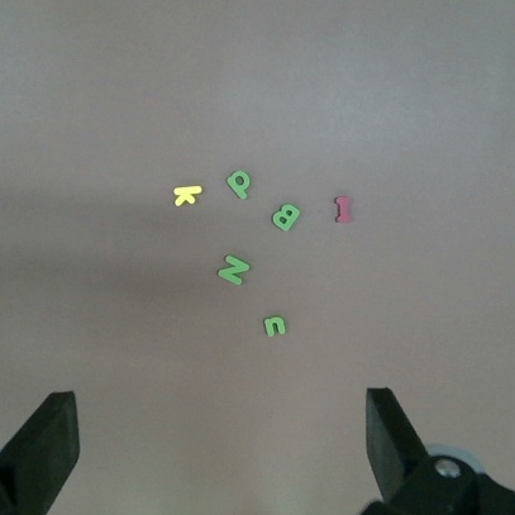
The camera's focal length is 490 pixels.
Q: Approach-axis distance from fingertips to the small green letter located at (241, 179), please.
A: 0.446 meters along the approach axis.
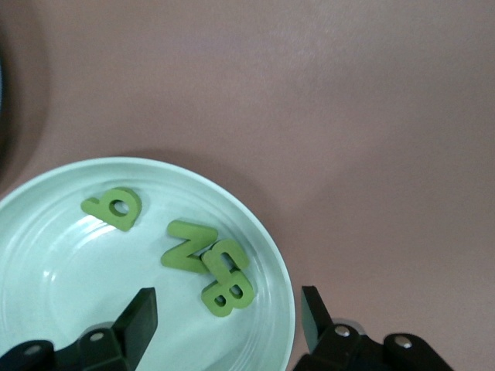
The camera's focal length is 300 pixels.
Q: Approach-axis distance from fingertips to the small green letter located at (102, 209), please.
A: 0.025 meters along the approach axis.
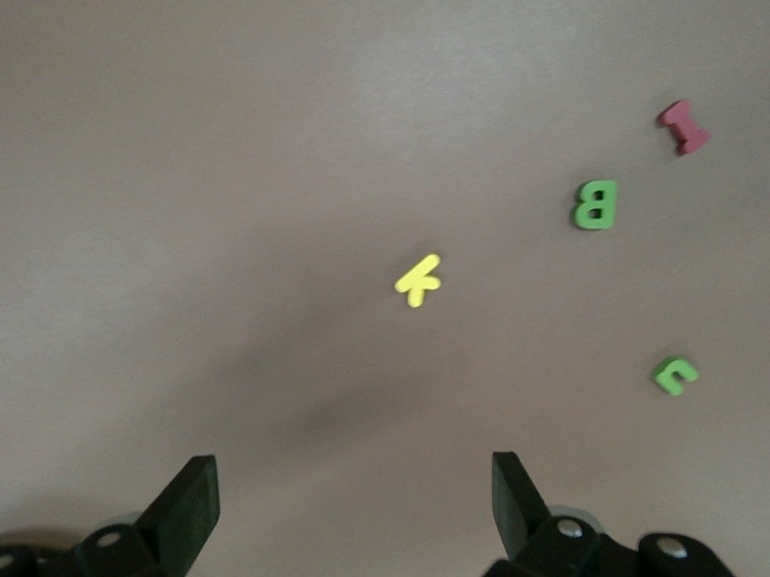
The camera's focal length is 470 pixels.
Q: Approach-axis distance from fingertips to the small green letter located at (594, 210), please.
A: 0.151 meters along the approach axis.
